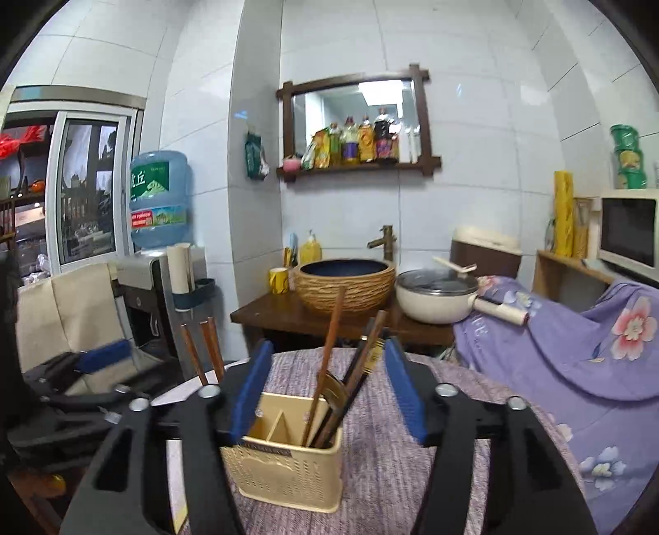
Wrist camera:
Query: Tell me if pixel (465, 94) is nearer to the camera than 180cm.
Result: Yep
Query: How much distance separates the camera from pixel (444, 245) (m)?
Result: 1.052
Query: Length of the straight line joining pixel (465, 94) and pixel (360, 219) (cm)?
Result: 83.9
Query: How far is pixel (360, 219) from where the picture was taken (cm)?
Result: 114.6
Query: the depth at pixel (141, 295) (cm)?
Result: 77.2
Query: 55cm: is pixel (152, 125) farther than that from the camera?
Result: Yep
